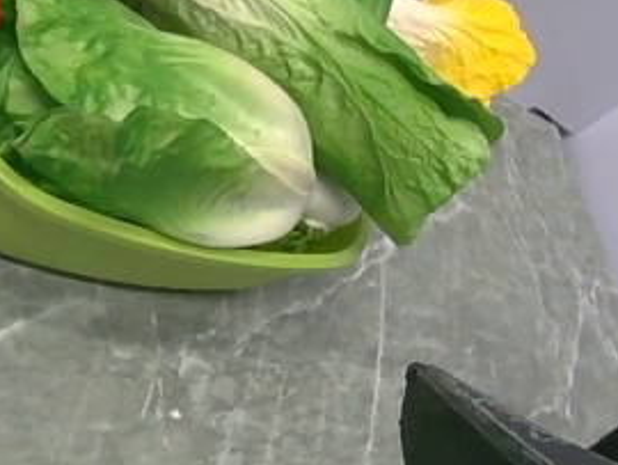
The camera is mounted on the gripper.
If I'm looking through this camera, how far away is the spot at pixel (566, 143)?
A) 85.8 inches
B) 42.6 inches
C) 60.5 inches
B
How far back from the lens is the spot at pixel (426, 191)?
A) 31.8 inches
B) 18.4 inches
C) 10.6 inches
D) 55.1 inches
B
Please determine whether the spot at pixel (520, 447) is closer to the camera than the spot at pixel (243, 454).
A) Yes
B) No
A
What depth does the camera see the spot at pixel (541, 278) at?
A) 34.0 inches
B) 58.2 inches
A
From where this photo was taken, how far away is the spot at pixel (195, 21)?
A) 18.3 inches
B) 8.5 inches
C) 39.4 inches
A
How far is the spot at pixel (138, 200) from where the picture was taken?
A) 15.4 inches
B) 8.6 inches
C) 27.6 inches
A
